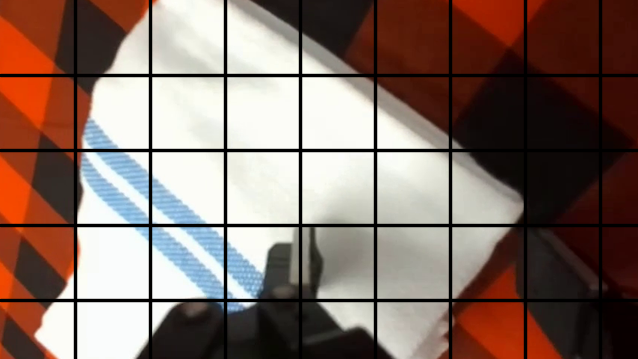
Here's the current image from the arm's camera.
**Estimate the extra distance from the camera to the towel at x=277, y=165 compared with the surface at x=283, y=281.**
Something like 1.5 inches.

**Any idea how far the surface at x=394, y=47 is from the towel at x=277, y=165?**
Looks like 2.0 inches.

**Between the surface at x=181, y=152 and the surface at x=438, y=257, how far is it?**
Best guess: 3.6 inches.

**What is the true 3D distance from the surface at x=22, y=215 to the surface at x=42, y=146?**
I'd say 2.3 inches.

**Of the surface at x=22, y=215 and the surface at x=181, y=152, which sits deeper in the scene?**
My answer is the surface at x=22, y=215.

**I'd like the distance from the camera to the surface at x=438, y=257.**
6.4 inches or so.

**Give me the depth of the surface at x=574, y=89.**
Approximately 5.8 inches.

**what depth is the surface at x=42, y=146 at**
Around 11.1 inches.

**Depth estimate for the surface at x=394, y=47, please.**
6.6 inches, roughly.

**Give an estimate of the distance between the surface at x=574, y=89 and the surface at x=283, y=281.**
Just about 3.6 inches.

